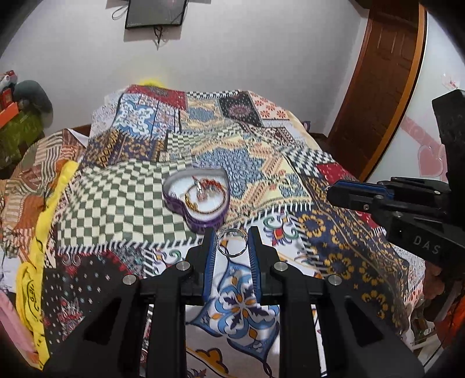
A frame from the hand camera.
**How broad is the shallow heart-shaped tray?**
About 92 millimeters

**What distance separates the shallow heart-shaped tray at <175, 187> from the patchwork bedspread at <113, 226>?**
About 110 millimeters

**How far back from the lens is the shallow heart-shaped tray?**
About 258 millimeters

